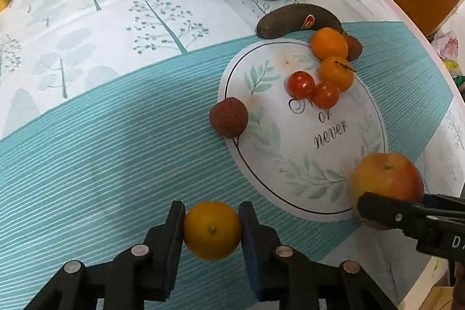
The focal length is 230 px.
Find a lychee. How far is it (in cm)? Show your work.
Position in the image: (228, 117)
Endpoints: (215, 103), (243, 131)
Apparent span = sqrt((243 - 215)^2 + (131 - 103)^2) = 40 px
Actual span: about 2.9 cm
Depth = focal length * actual span / apparent span = 230 * 2.9 / 40 = 16.7 cm
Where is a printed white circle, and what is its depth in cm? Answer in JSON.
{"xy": [305, 159], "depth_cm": 18.7}
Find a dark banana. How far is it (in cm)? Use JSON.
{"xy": [297, 22], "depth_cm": 22.1}
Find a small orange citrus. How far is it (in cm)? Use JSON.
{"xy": [212, 230], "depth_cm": 9.4}
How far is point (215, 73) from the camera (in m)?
0.21
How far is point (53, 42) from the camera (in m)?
0.21
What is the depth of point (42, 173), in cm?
16.0
